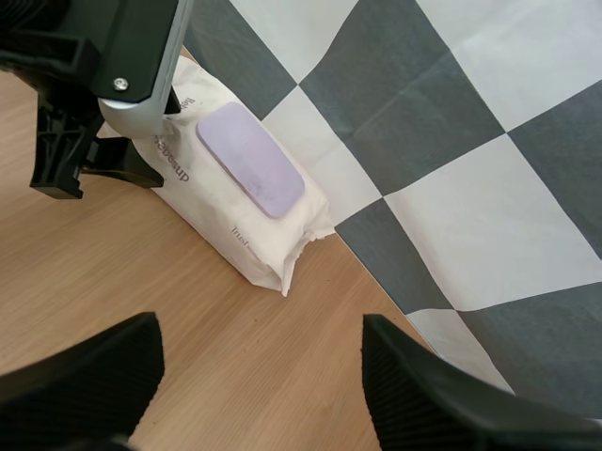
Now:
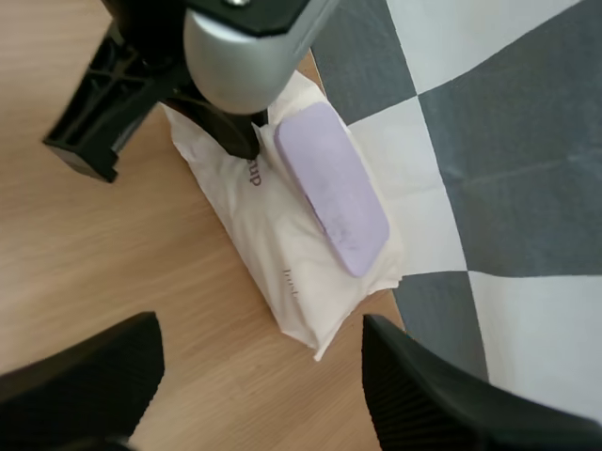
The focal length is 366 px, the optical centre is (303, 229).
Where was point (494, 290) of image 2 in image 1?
[402, 202]
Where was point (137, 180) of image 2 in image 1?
[116, 214]
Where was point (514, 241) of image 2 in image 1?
[398, 162]
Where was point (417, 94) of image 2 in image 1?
[297, 84]
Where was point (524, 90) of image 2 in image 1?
[358, 58]
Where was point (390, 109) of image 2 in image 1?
[284, 101]
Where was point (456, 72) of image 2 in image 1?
[316, 60]
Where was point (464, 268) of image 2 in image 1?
[379, 196]
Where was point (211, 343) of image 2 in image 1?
[213, 313]
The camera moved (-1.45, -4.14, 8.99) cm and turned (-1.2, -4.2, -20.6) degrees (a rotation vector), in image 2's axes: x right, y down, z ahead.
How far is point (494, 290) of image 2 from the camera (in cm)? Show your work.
In image 1: (402, 202)
Lens distortion: small
Without the rotation = (402, 202) rotated by (1.2, 4.2, 20.6) degrees = (436, 236)
Disparity in x = 436 − 494 = -58 px
Pixels from centre = 436 − 303 = 133 px
Depth = (focal length × move right − pixels from centre × move ahead) ÷ disparity = (366 × (-1.45) − 133 × 8.99) ÷ (-58) = (-530.7 − 1195.67) ÷ (-58) = -1726.37 ÷ (-58) = 29.8 cm
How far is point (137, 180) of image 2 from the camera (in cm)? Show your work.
In image 1: (116, 214)
Lens distortion: small
Without the rotation = (116, 214) rotated by (1.2, 4.2, 20.6) degrees = (165, 149)
Disparity in y = 149 − 180 = -31 px
Pixels from centre = 149 − 229 = -80 px
Depth = (focal length × move down − pixels from centre × move ahead) ÷ disparity = (366 × (-4.14) − (-80) × 8.99) ÷ (-31) = (-1515.24 − (-719.2)) ÷ (-31) = -796.04 ÷ (-31) = 25.7 cm
